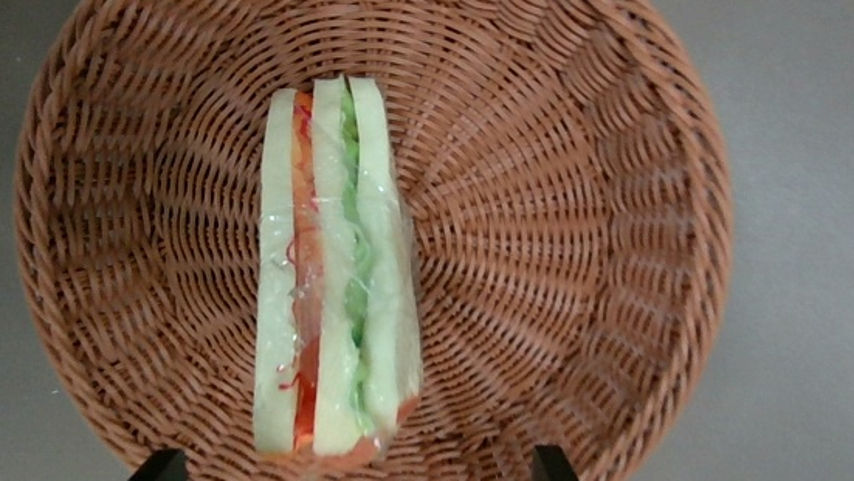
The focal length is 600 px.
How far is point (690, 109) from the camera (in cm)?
22.6
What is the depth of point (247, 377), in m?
0.303
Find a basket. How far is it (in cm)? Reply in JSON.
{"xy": [595, 104], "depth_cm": 26.1}
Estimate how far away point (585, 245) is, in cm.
27.9
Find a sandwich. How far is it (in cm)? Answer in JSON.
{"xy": [334, 267], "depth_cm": 20.2}
